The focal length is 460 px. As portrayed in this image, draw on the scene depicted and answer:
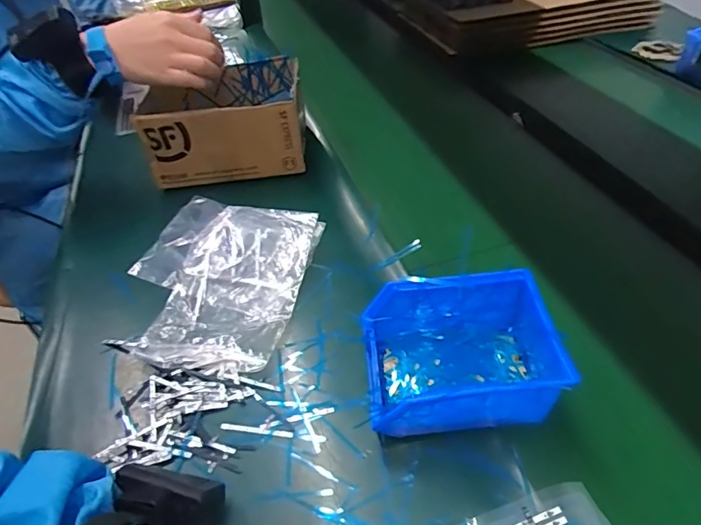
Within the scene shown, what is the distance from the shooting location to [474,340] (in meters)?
0.388

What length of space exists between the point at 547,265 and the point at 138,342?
0.582 meters

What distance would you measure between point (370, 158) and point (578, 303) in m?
0.423

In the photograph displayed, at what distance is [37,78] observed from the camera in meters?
0.526

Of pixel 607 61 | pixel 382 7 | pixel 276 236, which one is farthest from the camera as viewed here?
pixel 382 7

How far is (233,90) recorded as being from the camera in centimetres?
69.2

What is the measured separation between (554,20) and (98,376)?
1.002 m

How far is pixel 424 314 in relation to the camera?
15.39 inches

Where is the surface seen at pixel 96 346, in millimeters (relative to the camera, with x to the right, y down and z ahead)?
(-242, 80, 450)

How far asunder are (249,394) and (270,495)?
8.6cm

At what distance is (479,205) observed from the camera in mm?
772

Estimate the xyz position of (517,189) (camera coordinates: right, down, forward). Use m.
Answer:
(0.268, -0.118, 0.733)

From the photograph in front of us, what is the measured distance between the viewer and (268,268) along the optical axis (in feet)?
1.581

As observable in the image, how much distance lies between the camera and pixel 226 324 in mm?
445

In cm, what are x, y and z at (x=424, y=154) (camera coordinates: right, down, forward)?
(13.7, -20.2, 85.8)

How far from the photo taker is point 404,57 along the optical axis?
112.6 centimetres

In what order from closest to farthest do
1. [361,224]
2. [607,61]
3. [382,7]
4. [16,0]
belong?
[361,224] < [16,0] < [607,61] < [382,7]

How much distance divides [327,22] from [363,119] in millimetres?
532

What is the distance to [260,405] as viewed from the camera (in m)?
0.387

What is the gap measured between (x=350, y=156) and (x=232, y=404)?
0.532 metres

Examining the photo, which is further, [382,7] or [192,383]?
[382,7]

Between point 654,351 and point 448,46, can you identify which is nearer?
point 654,351

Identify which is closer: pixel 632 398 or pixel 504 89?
pixel 632 398
